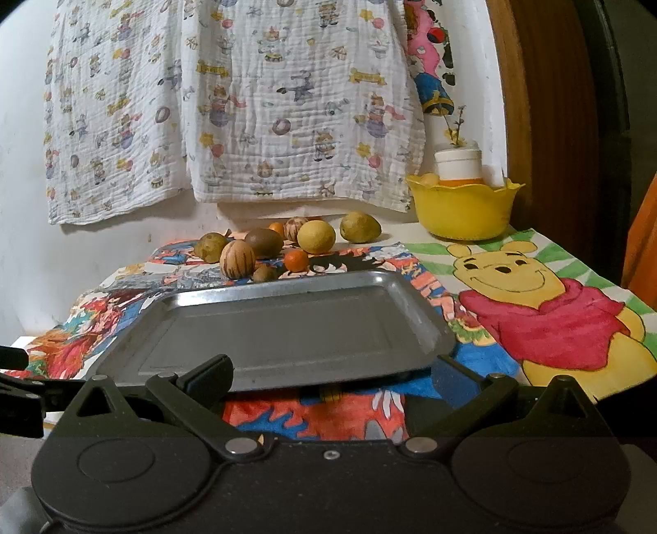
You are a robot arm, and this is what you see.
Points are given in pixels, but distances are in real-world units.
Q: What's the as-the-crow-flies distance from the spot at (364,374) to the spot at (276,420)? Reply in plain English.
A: Just about 6.4 cm.
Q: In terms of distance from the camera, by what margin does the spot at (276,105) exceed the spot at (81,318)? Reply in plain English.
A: Around 19.0 cm deeper.
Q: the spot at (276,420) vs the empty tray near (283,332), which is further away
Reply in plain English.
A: The empty tray near (283,332) lies farther out.
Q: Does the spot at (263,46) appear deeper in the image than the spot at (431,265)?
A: Yep.
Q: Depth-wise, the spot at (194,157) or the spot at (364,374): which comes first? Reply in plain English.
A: Should be the spot at (364,374).
